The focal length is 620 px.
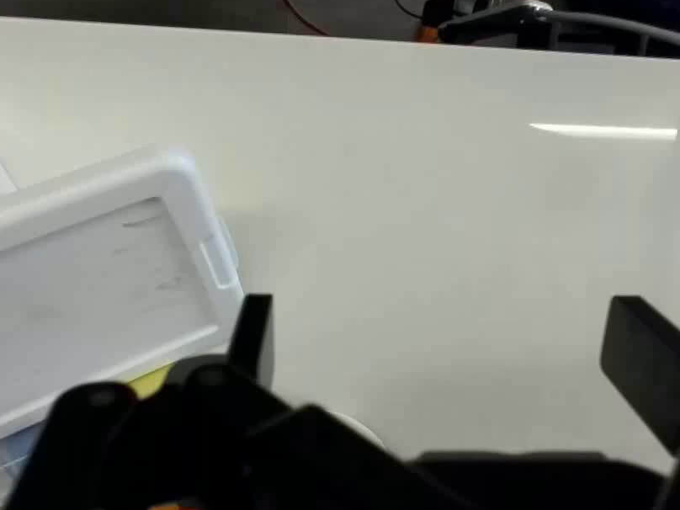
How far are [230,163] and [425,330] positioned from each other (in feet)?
0.77

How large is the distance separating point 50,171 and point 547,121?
0.39m

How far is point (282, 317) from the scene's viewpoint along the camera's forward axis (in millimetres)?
507

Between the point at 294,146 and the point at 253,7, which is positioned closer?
the point at 294,146

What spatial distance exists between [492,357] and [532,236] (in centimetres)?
12.2

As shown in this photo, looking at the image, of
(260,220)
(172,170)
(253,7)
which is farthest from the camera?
(253,7)

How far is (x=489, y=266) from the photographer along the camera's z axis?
1.817 ft

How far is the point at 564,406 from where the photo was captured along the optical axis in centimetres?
64.4

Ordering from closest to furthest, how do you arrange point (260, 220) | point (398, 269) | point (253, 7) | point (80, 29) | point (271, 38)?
point (80, 29) → point (271, 38) → point (260, 220) → point (398, 269) → point (253, 7)

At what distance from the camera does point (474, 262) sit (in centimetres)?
54.7

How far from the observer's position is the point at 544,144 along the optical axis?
0.53 m

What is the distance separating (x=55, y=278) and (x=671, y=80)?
1.711 ft

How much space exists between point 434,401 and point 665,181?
296 millimetres

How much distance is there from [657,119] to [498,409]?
0.31 meters

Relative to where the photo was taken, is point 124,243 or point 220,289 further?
point 220,289

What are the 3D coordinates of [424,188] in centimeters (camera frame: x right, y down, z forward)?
(6.9, -5.4, 50.7)

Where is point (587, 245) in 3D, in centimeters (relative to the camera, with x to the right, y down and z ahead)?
(22.9, -0.9, 58.0)

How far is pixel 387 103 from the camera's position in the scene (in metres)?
0.47

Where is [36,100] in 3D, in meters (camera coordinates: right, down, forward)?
(-0.196, -0.100, 0.392)

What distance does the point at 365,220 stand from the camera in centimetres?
50.0

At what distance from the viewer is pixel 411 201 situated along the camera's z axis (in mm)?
507

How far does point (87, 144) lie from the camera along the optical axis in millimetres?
411

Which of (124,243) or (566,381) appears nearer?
(124,243)
